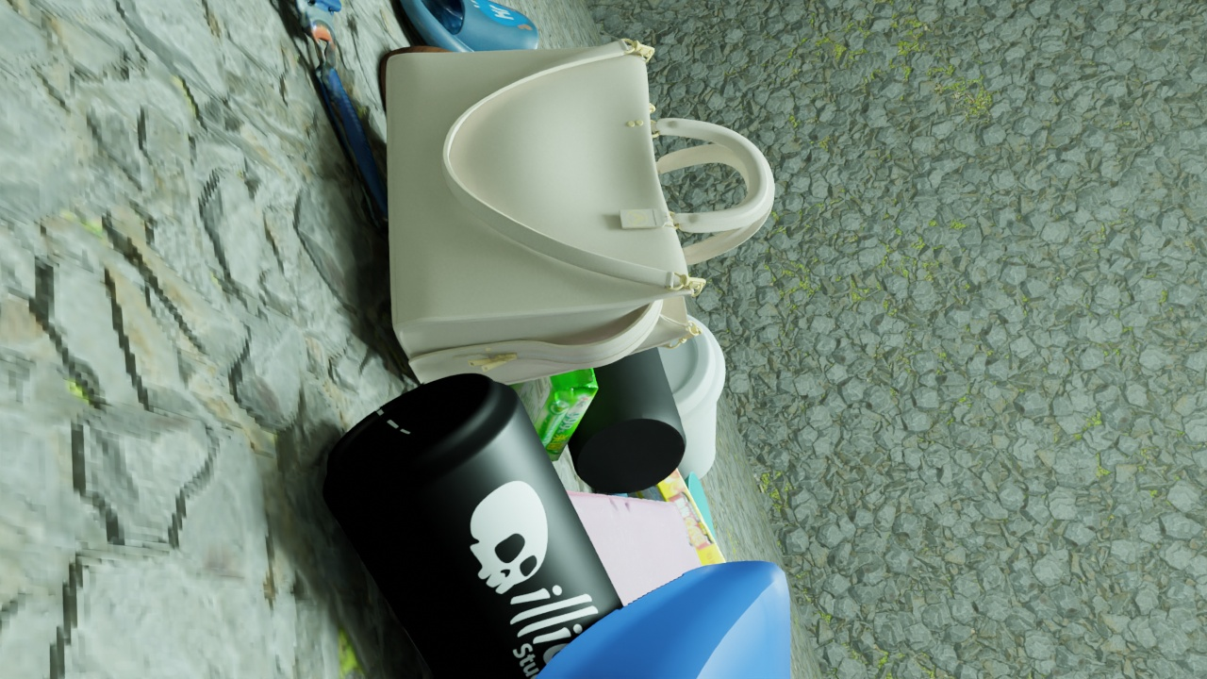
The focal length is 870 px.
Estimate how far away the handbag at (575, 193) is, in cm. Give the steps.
Edge pixels: (387, 205), (773, 205)
Actual size ≈ 20.7 cm
Size in pixels = 773 − 387 = 386 px
Distance from the camera = focal length × actual size ÷ size in pixels = 870 × 20.7 ÷ 386 = 46.7 cm
